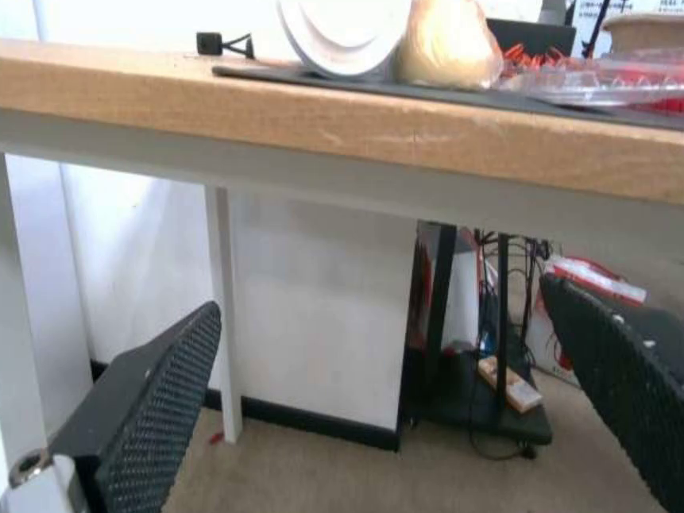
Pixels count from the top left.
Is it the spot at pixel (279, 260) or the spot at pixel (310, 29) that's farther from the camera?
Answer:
spot at pixel (279, 260)
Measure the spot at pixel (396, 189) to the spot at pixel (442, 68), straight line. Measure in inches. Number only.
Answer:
2.8
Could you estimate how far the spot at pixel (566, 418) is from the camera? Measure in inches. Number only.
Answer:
46.7
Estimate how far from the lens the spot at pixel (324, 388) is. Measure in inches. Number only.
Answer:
40.0
